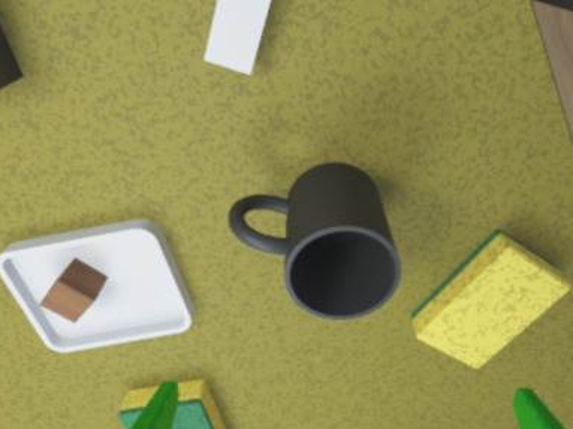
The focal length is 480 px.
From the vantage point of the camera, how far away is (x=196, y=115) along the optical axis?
309 mm

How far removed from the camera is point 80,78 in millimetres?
299

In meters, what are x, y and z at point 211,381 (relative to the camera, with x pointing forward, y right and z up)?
(0.435, -0.064, -0.147)

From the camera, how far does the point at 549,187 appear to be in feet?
1.082

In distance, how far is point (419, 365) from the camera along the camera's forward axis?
16.63 inches

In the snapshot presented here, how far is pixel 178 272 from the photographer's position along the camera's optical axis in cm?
37.2

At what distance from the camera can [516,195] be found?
1.094 ft

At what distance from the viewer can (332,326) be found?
0.400 meters

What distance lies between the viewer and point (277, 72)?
0.963 ft

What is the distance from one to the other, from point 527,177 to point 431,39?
0.402ft

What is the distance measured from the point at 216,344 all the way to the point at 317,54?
252mm

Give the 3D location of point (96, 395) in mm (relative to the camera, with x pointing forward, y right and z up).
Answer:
(445, -166, -159)
